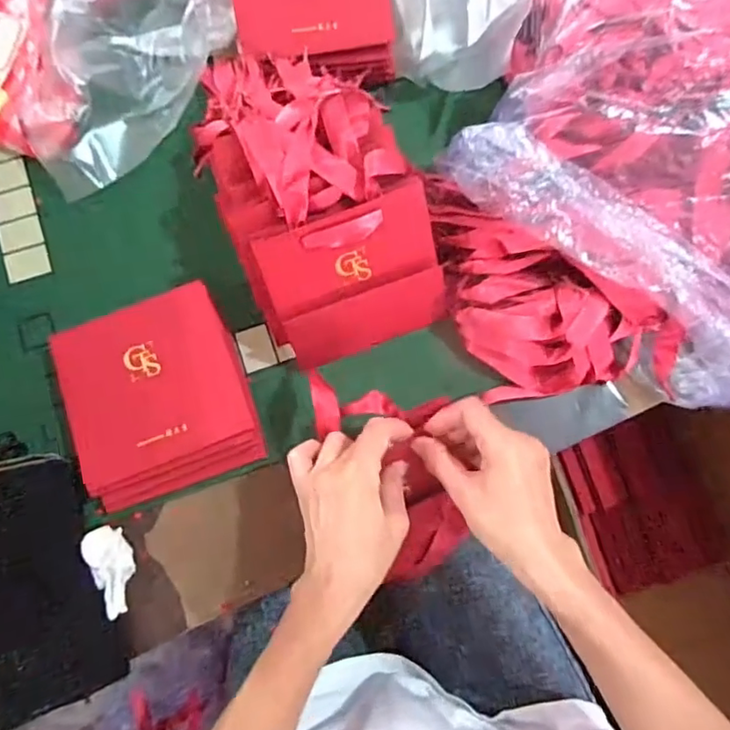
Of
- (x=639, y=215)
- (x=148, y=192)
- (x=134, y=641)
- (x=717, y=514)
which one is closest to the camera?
(x=639, y=215)

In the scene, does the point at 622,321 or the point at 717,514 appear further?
the point at 717,514

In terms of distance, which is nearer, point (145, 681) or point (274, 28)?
point (274, 28)

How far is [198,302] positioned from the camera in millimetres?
482

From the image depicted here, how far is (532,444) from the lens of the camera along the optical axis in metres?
0.401

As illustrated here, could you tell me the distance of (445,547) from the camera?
50.8cm

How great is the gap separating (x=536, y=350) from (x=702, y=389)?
151 millimetres

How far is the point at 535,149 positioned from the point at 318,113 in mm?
170

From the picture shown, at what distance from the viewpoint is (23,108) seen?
20.48 inches

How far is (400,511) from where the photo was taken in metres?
0.409

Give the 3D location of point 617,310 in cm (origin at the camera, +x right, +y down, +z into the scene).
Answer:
(21.1, -4.6, 47.8)

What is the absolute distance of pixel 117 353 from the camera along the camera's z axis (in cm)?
48.2

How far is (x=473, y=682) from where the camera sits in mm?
502

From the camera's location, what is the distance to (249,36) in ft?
1.670

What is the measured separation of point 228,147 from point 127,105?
17.8cm

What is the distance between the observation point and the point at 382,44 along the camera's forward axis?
0.526 metres

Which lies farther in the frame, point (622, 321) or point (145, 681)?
point (145, 681)

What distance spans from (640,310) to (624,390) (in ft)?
0.257

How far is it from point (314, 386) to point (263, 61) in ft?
0.962

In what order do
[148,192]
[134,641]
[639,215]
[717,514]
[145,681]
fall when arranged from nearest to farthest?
[639,215], [134,641], [148,192], [145,681], [717,514]

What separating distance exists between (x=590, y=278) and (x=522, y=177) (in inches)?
4.01

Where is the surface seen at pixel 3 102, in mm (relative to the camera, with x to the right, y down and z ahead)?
(-331, -241, 527)

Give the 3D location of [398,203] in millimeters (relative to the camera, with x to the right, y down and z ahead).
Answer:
(26, -125, 443)
